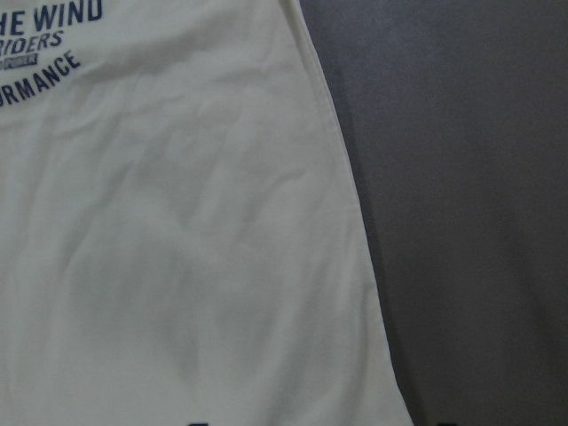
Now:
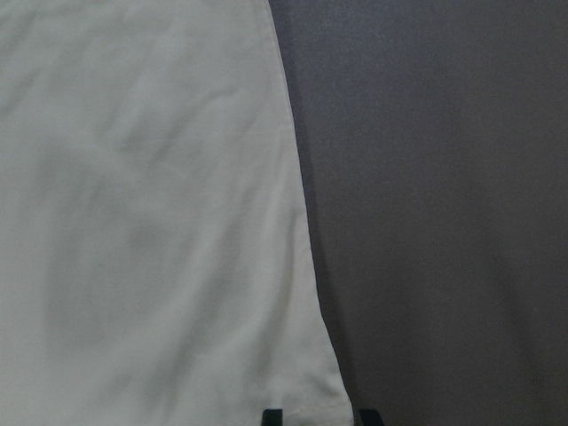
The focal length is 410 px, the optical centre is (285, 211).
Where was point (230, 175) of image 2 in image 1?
[303, 253]
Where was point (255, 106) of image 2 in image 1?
[321, 187]
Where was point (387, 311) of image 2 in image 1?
[459, 380]
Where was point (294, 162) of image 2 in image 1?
[361, 239]
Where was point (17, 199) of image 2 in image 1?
[118, 284]
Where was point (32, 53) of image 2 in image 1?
[121, 150]
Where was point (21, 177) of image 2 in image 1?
[120, 264]
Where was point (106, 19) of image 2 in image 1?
[183, 114]
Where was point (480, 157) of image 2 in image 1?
[542, 224]
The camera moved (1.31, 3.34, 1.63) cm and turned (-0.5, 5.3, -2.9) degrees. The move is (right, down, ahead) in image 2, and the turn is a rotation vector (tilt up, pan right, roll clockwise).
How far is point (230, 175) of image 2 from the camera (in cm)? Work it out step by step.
Same point in image 1: (303, 253)
Lens distortion: small
Corrected for the turn = (303, 253) rotated by (0.5, -5.3, 2.9) degrees = (263, 249)
Shift in y = 249 - 175 = 74 px
Pixels from centre = 249 - 211 = 38 px
Depth = (focal length · move down - pixels from centre · move ahead) / shift = (410 · 3.34 - 38 · 1.63) / 74 = (1369.4 - 61.94) / 74 = 1307.46 / 74 = 17.7 cm
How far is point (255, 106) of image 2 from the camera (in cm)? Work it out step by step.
Same point in image 1: (321, 187)
Lens distortion: small
Corrected for the turn = (321, 187) rotated by (0.5, -5.3, 2.9) degrees = (284, 184)
Shift in y = 184 - 106 = 78 px
Pixels from centre = 184 - 211 = -27 px
Depth = (focal length · move down - pixels from centre · move ahead) / shift = (410 · 3.34 - (-27) · 1.63) / 78 = (1369.4 - (-44.01)) / 78 = 1413.41 / 78 = 18.1 cm
